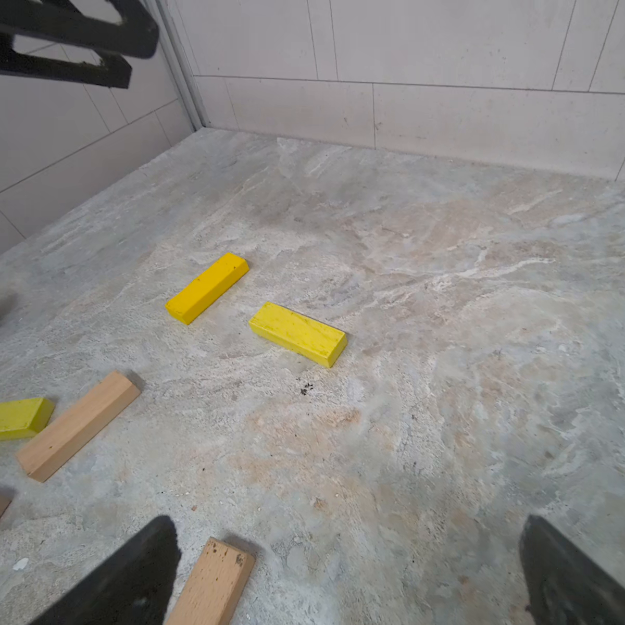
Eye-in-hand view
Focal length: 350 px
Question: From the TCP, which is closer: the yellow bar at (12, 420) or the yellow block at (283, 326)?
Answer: The yellow block

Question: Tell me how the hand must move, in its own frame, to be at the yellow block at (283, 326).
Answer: Left by 5.6 cm, down by 5.0 cm, forward by 22.0 cm

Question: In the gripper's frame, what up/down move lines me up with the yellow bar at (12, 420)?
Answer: Down by 10.6 cm

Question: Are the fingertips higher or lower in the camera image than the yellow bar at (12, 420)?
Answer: Lower

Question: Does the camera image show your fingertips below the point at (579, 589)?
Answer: No

